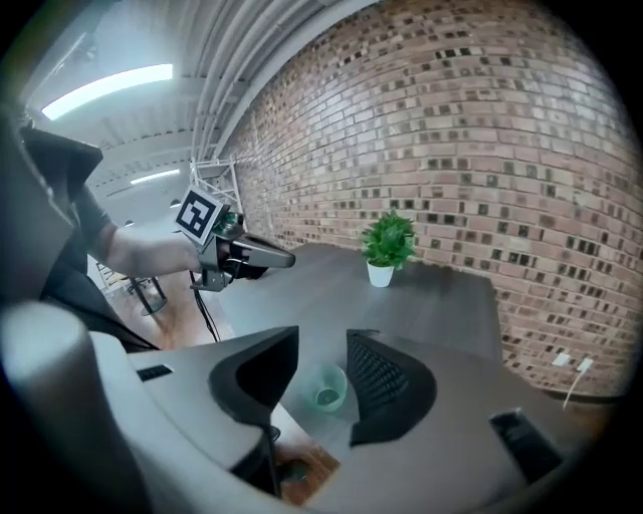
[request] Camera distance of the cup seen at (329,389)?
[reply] 24.1 cm
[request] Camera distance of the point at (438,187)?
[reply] 53.1 cm
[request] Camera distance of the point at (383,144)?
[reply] 62.0 cm
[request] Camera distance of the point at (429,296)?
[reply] 47.1 cm
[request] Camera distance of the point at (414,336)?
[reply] 34.1 cm
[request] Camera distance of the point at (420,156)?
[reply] 53.2 cm
